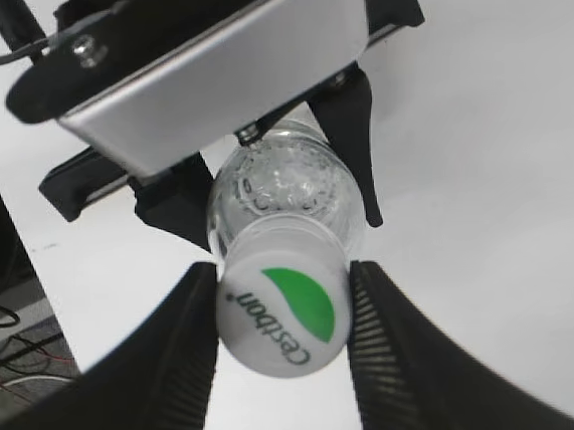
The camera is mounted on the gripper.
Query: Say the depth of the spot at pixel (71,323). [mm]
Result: It's 314 mm away.
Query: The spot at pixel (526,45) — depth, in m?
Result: Approximately 0.263 m.
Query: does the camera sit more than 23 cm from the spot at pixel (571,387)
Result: yes
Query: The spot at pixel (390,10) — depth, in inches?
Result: I'd estimate 7.2 in.
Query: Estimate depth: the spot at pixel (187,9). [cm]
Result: About 9.9 cm.
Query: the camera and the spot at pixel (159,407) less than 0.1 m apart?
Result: yes
